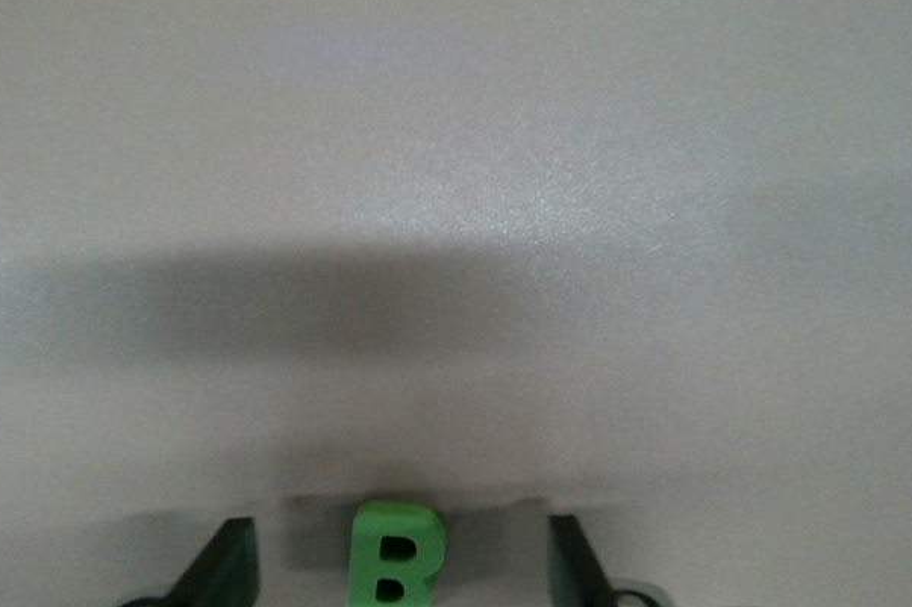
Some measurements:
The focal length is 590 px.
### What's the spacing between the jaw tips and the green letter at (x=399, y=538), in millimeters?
6 mm.

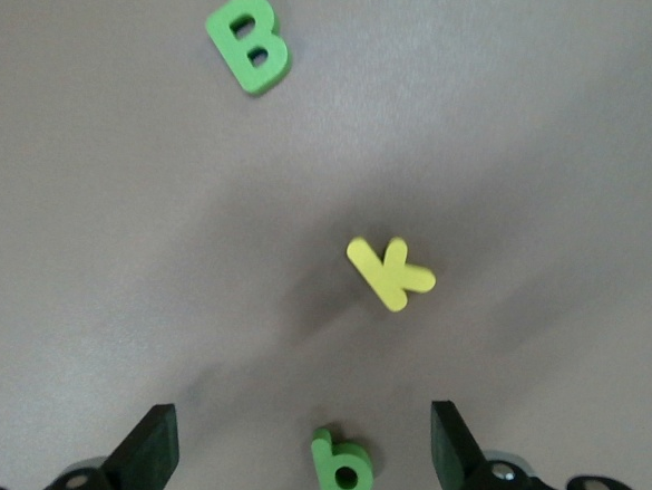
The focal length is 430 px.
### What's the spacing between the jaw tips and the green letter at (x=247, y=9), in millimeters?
150 mm.

